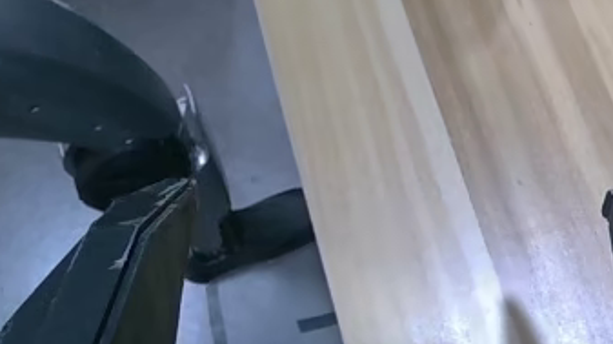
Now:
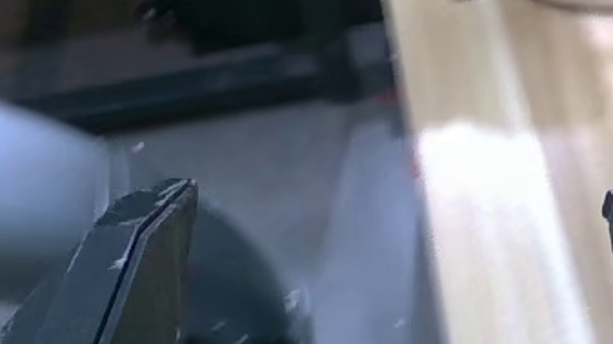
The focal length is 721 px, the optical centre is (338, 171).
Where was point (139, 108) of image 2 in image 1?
out of view
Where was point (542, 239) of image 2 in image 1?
out of view
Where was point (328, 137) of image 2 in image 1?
out of view
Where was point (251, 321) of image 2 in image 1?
[131, 117]
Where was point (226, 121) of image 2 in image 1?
out of view
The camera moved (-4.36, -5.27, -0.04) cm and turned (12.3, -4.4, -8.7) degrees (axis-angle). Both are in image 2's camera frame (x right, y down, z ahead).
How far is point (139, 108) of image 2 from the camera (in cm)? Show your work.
Match in image 1: out of view, so can't triangulate
Depth ~ 107.1 cm
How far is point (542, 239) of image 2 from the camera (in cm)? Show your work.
Match in image 1: out of view, so can't triangulate
Depth ~ 28.9 cm
